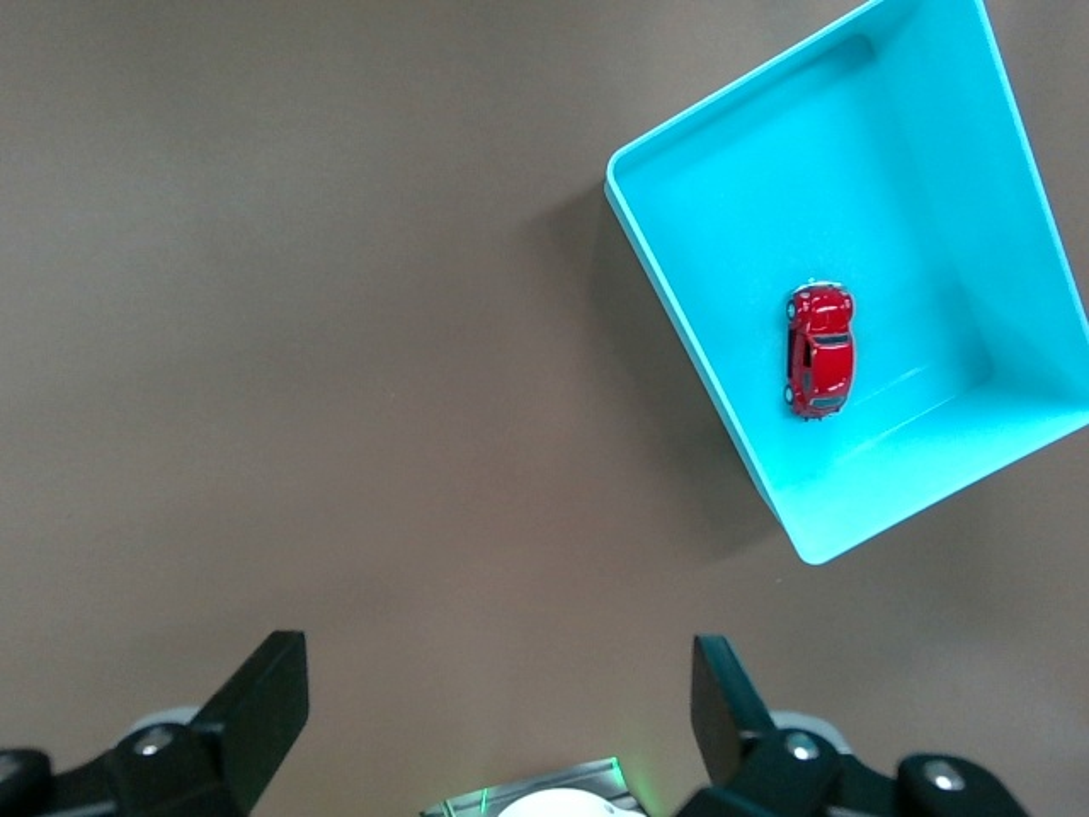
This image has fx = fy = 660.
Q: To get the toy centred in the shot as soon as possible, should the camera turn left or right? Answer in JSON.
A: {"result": "right"}
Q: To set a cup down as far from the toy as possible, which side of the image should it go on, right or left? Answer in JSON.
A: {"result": "left"}
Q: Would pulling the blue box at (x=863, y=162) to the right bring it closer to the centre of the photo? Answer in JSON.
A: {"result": "no"}
